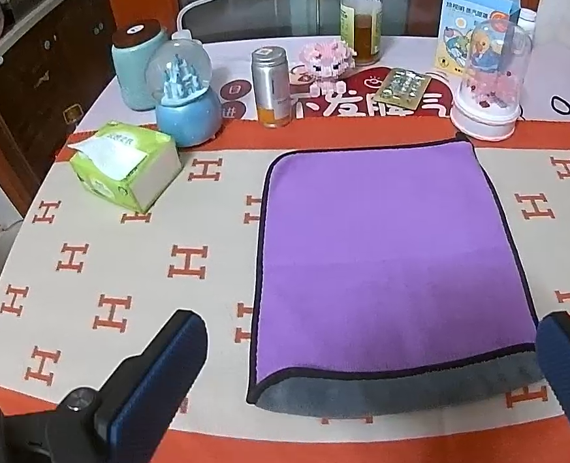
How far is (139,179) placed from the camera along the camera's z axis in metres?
0.480

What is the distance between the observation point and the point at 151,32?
58.4 cm

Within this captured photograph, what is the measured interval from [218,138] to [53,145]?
1259 millimetres

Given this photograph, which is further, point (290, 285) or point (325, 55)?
point (325, 55)

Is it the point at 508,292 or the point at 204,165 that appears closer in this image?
the point at 508,292

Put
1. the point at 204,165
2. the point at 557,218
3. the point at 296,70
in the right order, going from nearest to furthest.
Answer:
the point at 557,218, the point at 204,165, the point at 296,70

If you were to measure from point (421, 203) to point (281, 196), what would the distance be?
17.2cm

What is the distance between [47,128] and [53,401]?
1.408m

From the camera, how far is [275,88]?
0.539 metres

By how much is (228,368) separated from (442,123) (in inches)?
17.91

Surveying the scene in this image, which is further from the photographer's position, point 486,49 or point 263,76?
point 263,76

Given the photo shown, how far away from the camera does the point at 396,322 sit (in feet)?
1.241

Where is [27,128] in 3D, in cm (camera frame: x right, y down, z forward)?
(-102.1, -36.2, 129.0)

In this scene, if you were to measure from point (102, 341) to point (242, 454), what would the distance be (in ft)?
0.649

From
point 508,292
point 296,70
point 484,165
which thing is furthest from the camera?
point 296,70

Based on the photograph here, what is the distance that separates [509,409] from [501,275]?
0.150 m

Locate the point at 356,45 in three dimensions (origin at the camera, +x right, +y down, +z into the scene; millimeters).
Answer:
(115, -325, 642)

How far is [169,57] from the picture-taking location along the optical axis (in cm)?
49.7

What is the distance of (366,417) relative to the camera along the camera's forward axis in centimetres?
32.9

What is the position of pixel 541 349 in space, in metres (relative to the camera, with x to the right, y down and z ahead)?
(0.072, 0.036, 0.095)

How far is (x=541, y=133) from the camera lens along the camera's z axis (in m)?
0.523

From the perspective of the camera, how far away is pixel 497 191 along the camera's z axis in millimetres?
465

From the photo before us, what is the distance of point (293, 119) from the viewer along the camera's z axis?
1.951 feet
